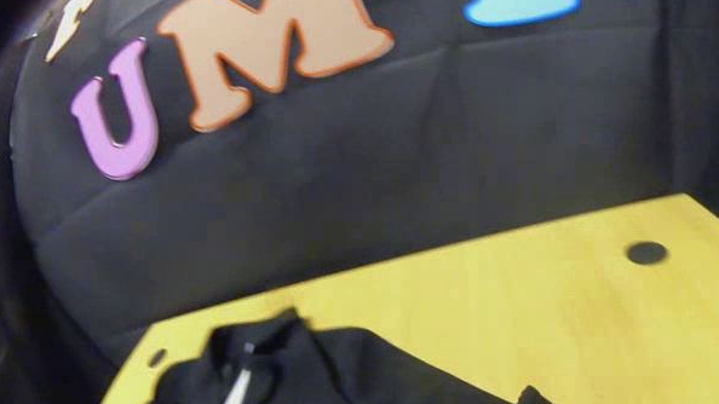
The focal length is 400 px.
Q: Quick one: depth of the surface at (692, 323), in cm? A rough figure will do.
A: 27 centimeters
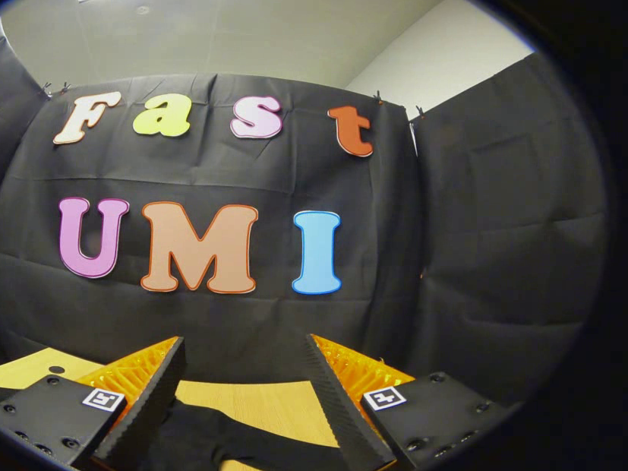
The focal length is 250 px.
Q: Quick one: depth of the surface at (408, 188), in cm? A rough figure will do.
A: 105 centimeters
